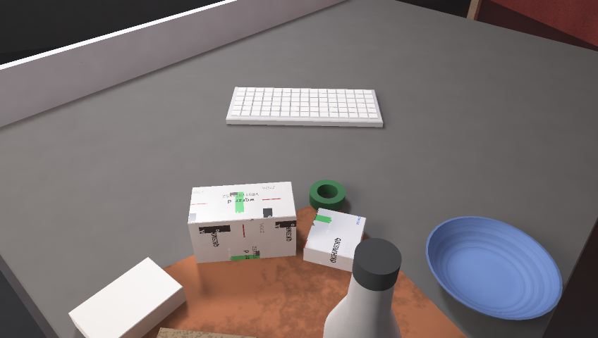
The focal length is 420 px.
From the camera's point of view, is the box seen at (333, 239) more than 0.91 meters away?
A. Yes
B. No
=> B.
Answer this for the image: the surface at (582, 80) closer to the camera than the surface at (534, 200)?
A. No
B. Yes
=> A.
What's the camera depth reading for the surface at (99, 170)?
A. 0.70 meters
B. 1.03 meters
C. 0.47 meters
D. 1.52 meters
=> A.
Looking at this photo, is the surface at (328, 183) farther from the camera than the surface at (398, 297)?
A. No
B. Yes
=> B.
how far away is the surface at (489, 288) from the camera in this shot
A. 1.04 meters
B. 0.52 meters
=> B.
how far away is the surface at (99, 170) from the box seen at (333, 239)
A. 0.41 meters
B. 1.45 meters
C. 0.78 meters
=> A.
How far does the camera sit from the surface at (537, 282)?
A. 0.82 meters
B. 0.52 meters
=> B.
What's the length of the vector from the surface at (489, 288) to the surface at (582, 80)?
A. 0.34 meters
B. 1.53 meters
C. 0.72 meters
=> C.
